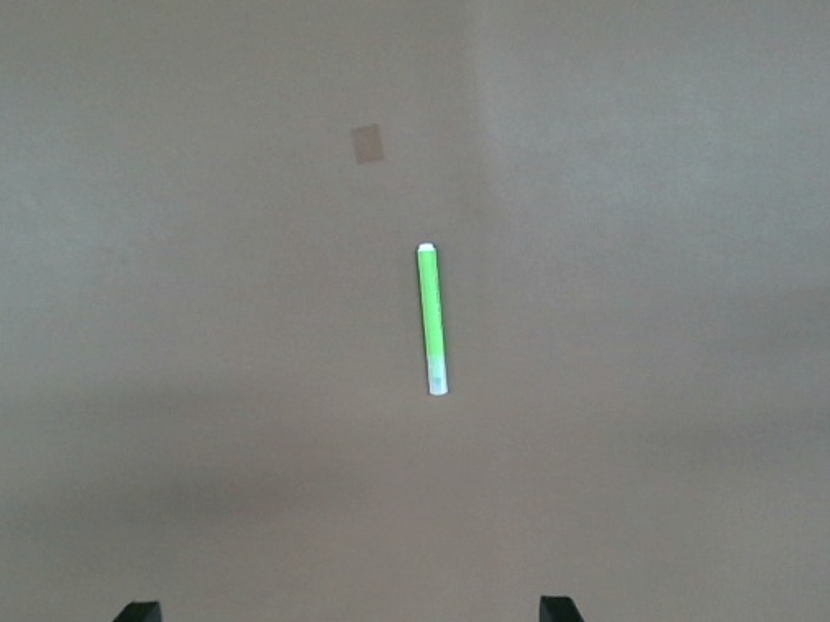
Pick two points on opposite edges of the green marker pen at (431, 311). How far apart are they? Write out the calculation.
Actual span ~ 13.3 cm
Opposite edges: (426, 243), (438, 393)
Span in pixels = sqrt((438 - 426)**2 + (393 - 243)**2) = 150 px
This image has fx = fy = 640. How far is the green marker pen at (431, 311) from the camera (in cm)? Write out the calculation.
Depth = focal length * actual span / span in pixels = 640 * 13.3 / 150 = 56.7 cm
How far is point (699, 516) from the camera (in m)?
0.594
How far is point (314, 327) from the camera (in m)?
0.565
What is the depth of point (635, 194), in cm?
54.5
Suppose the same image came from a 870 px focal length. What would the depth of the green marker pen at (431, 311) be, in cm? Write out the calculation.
Depth = focal length * actual span / span in pixels = 870 * 13.3 / 150 = 77.1 cm
